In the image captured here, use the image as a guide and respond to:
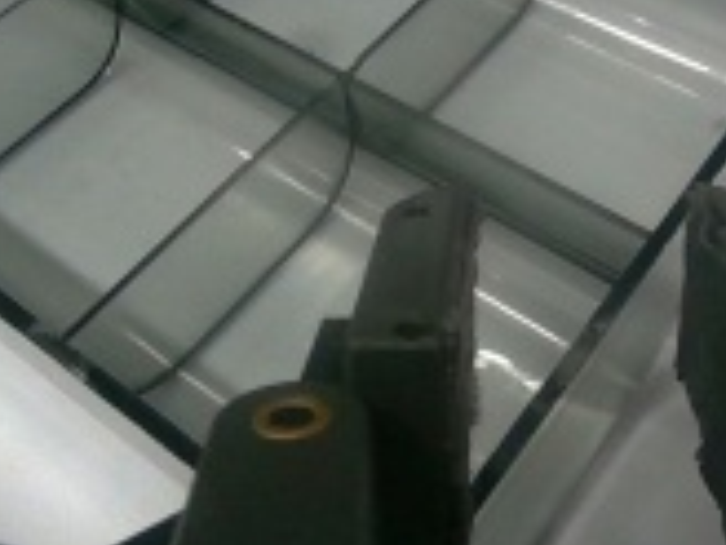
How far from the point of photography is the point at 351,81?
151mm

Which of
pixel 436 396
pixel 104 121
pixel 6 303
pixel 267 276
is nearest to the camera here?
pixel 436 396

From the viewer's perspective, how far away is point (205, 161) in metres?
0.176

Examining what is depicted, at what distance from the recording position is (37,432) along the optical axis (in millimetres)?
155

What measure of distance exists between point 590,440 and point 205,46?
0.099m

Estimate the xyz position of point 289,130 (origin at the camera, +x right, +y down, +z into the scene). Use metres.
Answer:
(-0.010, -0.021, 0.145)

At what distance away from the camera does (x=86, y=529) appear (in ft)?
0.475

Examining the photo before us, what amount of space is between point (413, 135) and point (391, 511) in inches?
3.28

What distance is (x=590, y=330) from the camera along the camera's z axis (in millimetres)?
85

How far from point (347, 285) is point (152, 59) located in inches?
2.58

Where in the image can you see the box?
[214,28]

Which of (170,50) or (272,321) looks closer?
(272,321)

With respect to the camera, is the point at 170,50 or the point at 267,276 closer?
the point at 267,276

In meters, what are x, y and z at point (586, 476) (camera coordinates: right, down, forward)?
(0.032, 0.029, 0.134)

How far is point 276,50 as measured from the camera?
0.161 meters

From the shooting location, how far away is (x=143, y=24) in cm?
18.5

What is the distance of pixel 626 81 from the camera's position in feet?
0.567
